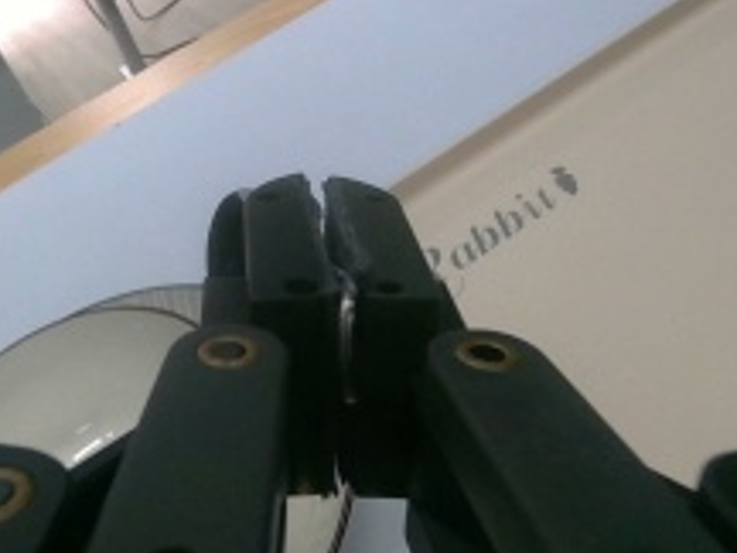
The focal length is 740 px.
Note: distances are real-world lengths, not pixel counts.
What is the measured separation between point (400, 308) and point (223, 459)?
0.105 feet

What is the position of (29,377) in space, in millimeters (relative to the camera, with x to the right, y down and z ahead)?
(-116, 35, 239)

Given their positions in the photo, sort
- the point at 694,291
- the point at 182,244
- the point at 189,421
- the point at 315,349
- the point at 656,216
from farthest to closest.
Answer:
the point at 182,244 → the point at 656,216 → the point at 694,291 → the point at 315,349 → the point at 189,421

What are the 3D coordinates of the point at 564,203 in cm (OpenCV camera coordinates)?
(8.3, -3.2, 33.2)

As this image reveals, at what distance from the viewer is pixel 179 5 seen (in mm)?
2326

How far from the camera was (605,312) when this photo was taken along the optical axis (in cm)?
29.0

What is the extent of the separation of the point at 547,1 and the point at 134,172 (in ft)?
0.876

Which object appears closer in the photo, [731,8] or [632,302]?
[632,302]

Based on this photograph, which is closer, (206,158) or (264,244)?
(264,244)

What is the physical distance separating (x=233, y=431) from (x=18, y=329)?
336 millimetres

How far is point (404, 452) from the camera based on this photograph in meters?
0.090

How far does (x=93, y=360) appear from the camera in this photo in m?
0.244

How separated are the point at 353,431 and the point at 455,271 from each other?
23.3cm

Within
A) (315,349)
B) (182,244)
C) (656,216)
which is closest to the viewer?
(315,349)

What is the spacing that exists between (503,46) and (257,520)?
0.413 m

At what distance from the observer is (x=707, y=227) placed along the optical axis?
30.5 cm

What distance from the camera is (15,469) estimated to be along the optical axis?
0.061 metres

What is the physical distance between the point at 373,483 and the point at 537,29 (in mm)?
395

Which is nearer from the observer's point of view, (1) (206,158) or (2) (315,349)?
(2) (315,349)

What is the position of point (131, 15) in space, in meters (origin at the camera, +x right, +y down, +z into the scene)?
(-0.790, -0.873, 2.359)

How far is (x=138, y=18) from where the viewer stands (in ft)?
7.595

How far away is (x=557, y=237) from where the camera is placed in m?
0.319

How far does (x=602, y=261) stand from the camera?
30.6cm
